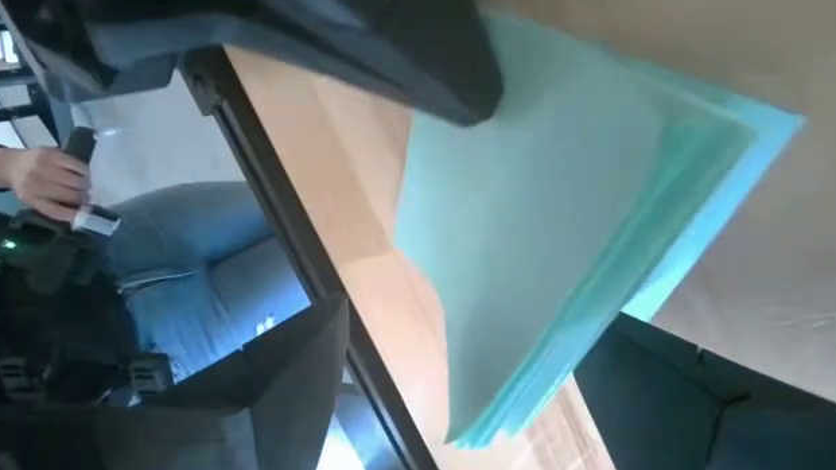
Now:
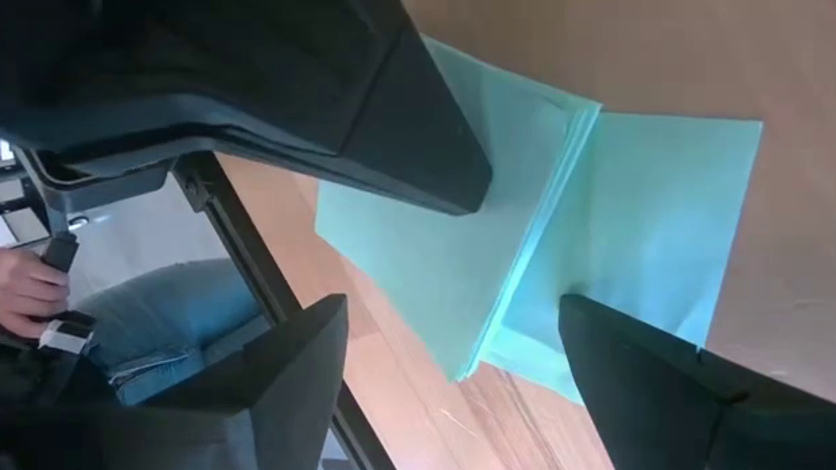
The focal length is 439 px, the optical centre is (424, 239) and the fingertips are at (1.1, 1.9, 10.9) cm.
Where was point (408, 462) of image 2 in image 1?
[413, 388]
